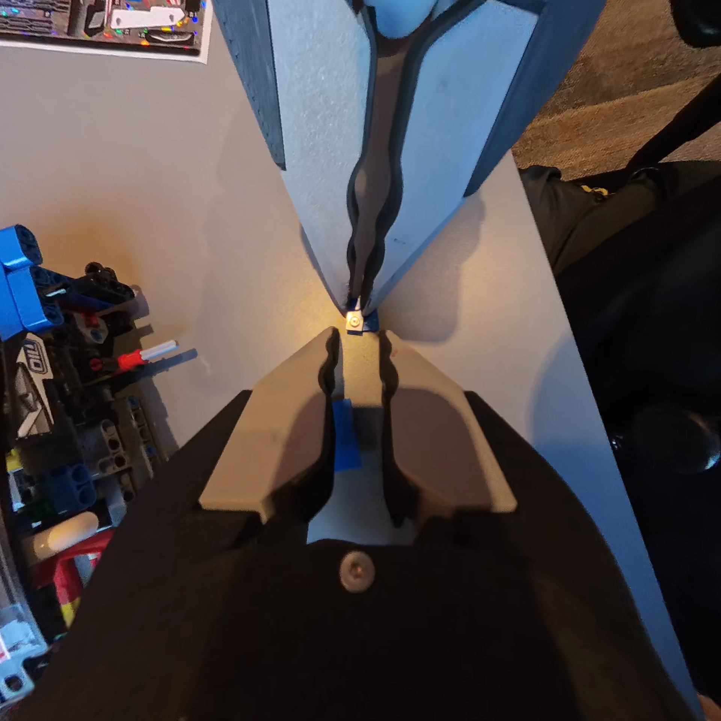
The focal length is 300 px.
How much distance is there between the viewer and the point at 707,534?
0.129 m

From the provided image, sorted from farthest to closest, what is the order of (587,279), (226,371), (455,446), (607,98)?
1. (607,98)
2. (587,279)
3. (226,371)
4. (455,446)

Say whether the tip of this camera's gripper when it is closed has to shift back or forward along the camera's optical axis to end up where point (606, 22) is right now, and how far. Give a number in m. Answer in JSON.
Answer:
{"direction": "forward", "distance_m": 0.754}

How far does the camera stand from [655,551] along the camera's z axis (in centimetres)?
14.9

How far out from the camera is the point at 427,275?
0.519 ft

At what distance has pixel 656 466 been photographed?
13.7 centimetres

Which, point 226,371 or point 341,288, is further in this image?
point 226,371

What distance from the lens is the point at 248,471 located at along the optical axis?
7.0 centimetres

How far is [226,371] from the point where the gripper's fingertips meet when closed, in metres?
0.071

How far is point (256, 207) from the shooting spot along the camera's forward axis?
0.158 metres

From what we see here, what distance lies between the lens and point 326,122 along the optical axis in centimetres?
8.5

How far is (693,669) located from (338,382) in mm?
225

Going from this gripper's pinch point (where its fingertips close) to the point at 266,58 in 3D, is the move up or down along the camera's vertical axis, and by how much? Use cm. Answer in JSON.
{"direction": "up", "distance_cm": 6.1}

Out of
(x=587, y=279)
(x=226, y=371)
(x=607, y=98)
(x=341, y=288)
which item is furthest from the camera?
(x=607, y=98)

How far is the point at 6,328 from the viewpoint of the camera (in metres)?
0.104

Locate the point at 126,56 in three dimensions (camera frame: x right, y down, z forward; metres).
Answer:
(-0.124, -0.161, 0.160)

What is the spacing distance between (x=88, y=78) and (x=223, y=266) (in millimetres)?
123

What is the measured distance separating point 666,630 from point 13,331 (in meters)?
0.309

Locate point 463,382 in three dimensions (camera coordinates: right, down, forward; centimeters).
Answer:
(5.3, 1.1, 15.5)

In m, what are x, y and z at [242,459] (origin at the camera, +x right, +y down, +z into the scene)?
(-0.028, 0.024, 0.073)

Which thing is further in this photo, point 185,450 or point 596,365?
point 596,365

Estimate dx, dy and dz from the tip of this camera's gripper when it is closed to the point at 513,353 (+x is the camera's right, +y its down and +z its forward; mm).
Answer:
(80, 11, 5)

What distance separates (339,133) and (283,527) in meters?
0.102

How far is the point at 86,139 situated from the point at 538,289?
0.248 m

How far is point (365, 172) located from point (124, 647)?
18.6cm

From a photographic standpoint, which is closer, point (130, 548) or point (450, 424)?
point (130, 548)

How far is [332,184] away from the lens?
0.097 meters
